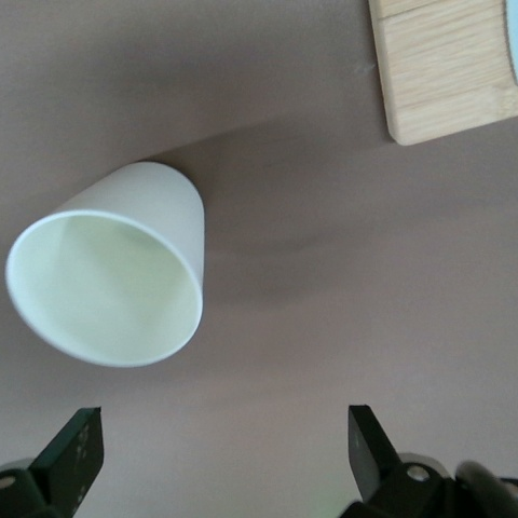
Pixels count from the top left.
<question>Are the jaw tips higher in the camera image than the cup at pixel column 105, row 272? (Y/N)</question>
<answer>N.</answer>
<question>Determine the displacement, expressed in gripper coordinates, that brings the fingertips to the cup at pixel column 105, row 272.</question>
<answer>Left by 6.5 cm, up by 4.7 cm, forward by 5.9 cm.</answer>
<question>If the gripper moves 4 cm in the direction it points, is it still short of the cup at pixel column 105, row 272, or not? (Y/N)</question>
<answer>Y.</answer>
